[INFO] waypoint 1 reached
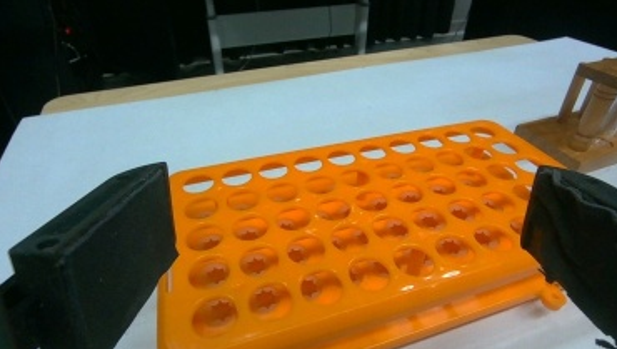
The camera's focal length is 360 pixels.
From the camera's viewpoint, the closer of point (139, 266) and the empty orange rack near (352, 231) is point (139, 266).
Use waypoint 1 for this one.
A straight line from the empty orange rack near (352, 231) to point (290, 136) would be 0.182m long.
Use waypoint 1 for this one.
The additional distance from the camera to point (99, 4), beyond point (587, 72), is 1.361m.
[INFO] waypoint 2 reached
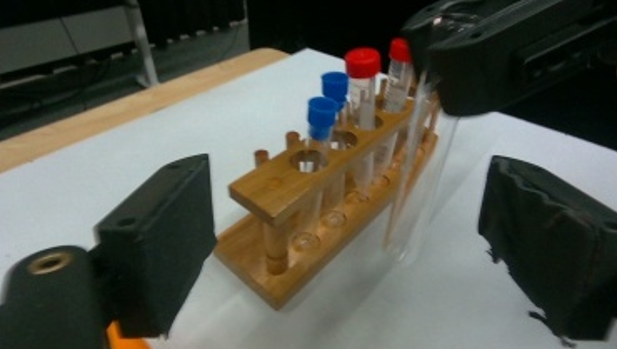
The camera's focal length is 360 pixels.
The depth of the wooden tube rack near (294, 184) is 0.196m.
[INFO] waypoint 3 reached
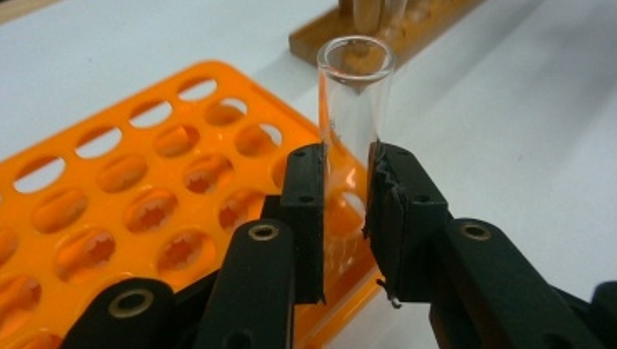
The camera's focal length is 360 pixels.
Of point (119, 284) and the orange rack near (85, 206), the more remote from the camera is the orange rack near (85, 206).
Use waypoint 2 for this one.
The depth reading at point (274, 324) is 0.225m.
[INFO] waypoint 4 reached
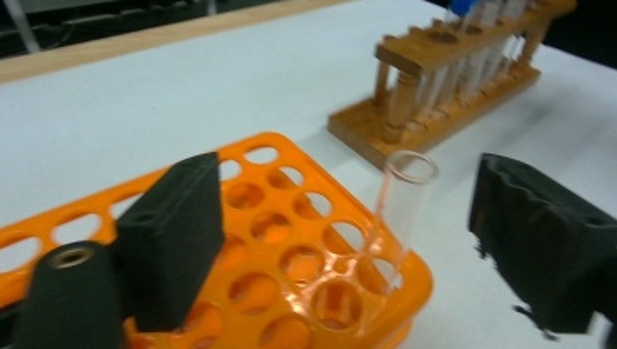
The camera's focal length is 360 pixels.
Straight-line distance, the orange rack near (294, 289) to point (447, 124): 0.206m.
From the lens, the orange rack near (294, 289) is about 0.138m away.
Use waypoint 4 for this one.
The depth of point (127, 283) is 0.068m.
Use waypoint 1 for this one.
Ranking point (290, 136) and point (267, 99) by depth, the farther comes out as point (267, 99).
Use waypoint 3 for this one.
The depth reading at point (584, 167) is 0.181m.
